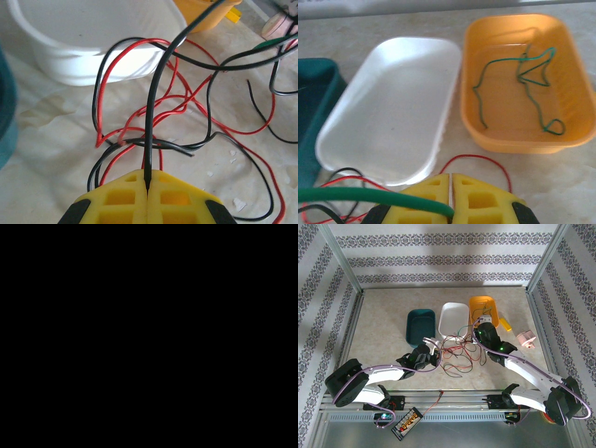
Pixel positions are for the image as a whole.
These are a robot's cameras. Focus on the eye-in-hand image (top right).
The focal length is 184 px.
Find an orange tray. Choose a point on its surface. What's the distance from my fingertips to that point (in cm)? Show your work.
Where the fingertips would meet: pixel (448, 183), depth: about 9.3 cm
Orange tray: pixel (572, 84), depth: about 25.6 cm
Forward = object depth - fingertip depth = 25.6 - 9.3 = 16.3 cm
Right of the fingertips: about 17.7 cm
Down from the fingertips: about -7.7 cm
Straight-line distance = sqrt(forward^2 + right^2 + down^2) = sqrt(16.3^2 + 17.7^2 + (-7.7)^2) = 25.3 cm
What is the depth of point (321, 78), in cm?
36.2
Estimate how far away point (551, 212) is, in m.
0.22
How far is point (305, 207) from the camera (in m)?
0.26
